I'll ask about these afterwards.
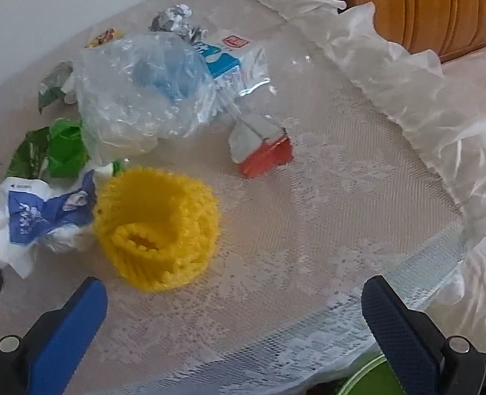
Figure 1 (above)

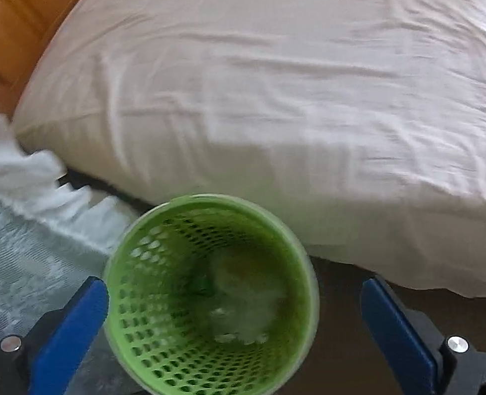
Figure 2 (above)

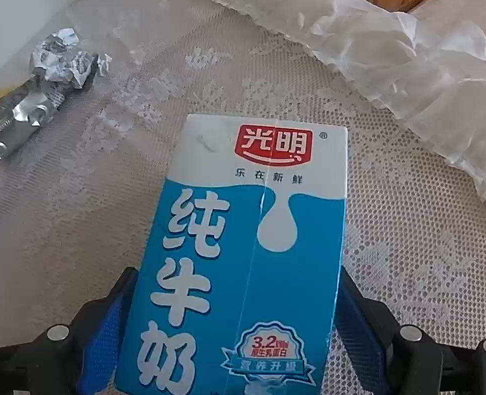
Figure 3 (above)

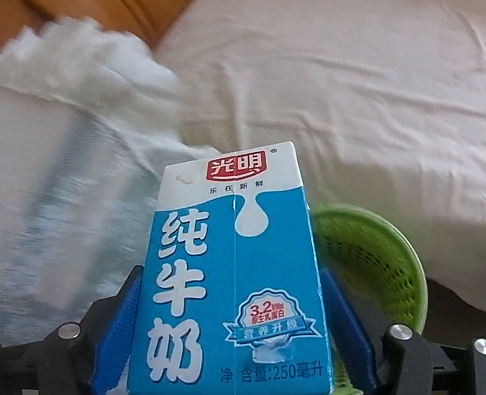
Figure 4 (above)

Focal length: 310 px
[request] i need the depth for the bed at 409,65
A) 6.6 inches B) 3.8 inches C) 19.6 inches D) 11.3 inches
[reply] C
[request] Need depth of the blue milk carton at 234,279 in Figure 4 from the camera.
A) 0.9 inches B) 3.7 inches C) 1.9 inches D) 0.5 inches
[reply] B
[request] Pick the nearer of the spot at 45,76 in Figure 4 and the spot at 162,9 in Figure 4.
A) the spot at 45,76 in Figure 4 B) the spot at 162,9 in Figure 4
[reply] A
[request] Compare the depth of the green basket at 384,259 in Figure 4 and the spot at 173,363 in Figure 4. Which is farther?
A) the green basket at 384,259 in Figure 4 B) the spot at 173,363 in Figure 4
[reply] A
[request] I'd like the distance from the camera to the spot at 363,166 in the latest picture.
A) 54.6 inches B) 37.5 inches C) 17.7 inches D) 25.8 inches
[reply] C
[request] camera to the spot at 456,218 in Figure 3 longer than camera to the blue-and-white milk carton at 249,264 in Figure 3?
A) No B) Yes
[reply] B
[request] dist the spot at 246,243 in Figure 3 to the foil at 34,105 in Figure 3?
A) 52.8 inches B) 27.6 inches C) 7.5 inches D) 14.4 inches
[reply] C
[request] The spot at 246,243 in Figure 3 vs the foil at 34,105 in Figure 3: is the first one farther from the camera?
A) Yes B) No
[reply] B
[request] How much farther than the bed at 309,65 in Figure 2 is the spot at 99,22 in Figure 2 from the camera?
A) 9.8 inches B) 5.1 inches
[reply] B
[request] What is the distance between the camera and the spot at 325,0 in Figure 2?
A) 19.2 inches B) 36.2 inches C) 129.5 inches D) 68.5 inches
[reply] A
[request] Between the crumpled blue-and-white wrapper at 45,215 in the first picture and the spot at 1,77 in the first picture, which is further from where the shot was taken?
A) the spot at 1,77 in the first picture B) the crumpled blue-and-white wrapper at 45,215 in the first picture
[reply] A
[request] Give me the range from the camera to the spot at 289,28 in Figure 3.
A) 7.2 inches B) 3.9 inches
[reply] A
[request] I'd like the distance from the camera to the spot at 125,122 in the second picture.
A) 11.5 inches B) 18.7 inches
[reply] B
